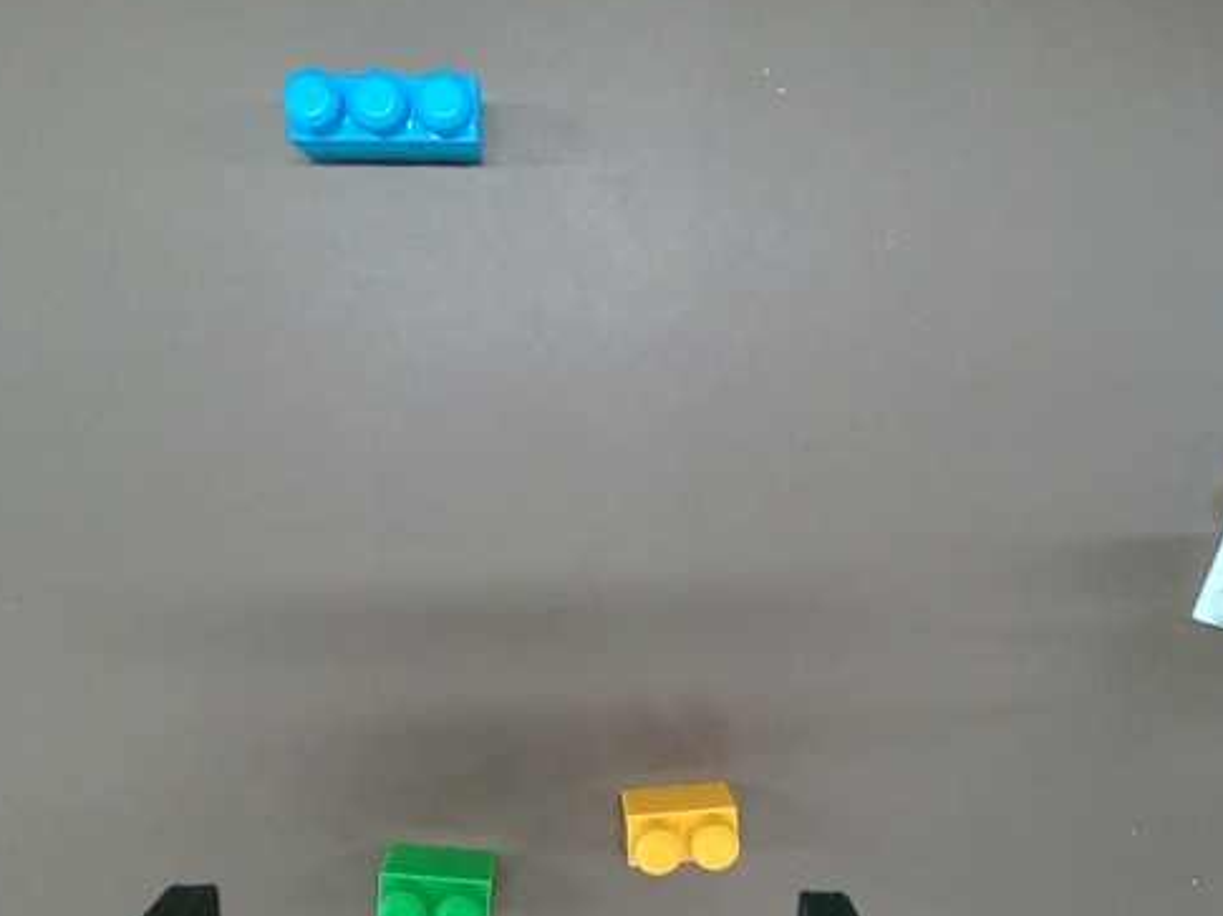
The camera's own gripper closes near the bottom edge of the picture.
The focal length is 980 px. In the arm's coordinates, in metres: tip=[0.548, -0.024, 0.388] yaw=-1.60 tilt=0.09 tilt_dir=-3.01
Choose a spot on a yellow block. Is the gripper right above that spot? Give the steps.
Yellow block: at (677, 823)
Spot straight below the gripper: (547, 531)
Gap right in the picture ≈ 0.069 m
Gap up in the picture ≈ -0.160 m
Picture right, in the arm's axes = (cos(yaw), sin(yaw)) = (cos(-1.60), sin(-1.60)) = (-0.029, -1.000)
Picture up, in the arm's axes = (-sin(yaw), cos(yaw)) = (1.000, -0.029)
Move = gap right × picture right + gap up × picture up = 0.069 × (-0.029, -1.000) + (-0.160) × (1.000, -0.029) = (-0.162, -0.064) m
New position = tip + move = (0.548, -0.024) + (-0.162, -0.064) = (0.386, -0.088) m
Length of the move = √((-0.162)² + (-0.064)²) = 0.174 m
Lined up (within 0.02 m)? 0.174 ≥ 0.02, so no
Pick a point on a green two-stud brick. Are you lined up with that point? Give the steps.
Green two-stud brick: at (442, 886)
Spot straight below the gripper: (547, 531)
Gap right in the picture ≈ -0.062 m
Gap up in the picture ≈ -0.191 m
Picture right, in the arm's axes = (cos(yaw), sin(yaw)) = (cos(-1.60), sin(-1.60)) = (-0.029, -1.000)
Picture up, in the arm's axes = (-sin(yaw), cos(yaw)) = (1.000, -0.029)
Move = gap right × picture right + gap up × picture up = -0.062 × (-0.029, -1.000) + (-0.191) × (1.000, -0.029) = (-0.189, 0.068) m
New position = tip + move = (0.548, -0.024) + (-0.189, 0.068) = (0.359, 0.044) m
Length of the move = √((-0.189)² + 0.068²) = 0.201 m
Lined up (within 0.02 m)? 0.201 ≥ 0.02, so no
